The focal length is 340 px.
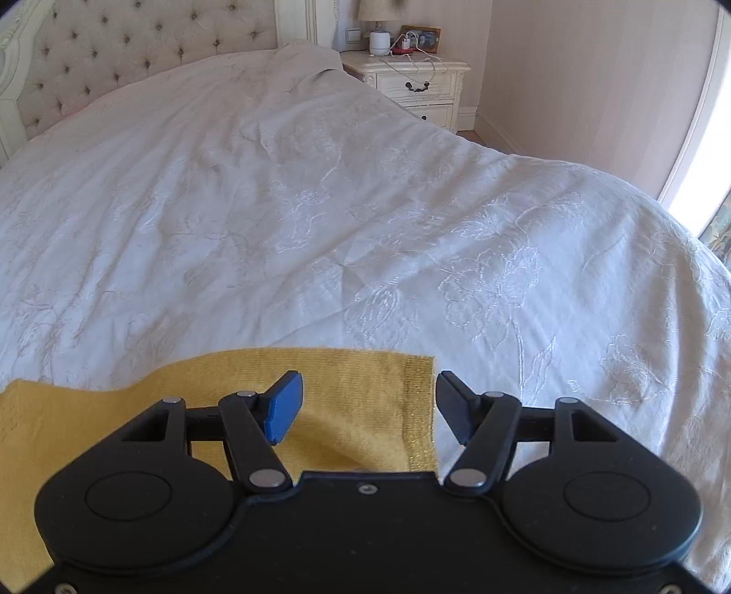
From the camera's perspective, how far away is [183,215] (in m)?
0.439

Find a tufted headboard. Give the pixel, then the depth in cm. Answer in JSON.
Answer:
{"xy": [137, 50], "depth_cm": 90.5}

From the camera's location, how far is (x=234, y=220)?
42.2 centimetres

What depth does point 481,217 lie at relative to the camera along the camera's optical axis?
0.267 metres

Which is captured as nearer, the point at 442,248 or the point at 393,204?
the point at 442,248

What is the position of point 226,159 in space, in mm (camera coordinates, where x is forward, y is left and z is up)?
(533, 255, 250)

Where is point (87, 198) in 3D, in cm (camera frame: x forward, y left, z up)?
(52.3, 61.2, 22.0)

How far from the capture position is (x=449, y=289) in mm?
222

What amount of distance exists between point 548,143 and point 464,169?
1.306 m

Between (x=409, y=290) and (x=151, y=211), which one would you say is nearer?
(x=409, y=290)

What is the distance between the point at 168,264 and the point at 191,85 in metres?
0.858

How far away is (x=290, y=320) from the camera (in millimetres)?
233

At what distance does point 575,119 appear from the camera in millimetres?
1107

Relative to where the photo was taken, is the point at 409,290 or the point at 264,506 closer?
the point at 264,506

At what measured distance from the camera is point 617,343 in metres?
0.197

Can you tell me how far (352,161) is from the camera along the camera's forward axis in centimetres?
48.4

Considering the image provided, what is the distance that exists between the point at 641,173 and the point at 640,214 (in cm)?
100.1

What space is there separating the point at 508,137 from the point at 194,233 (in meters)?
1.743
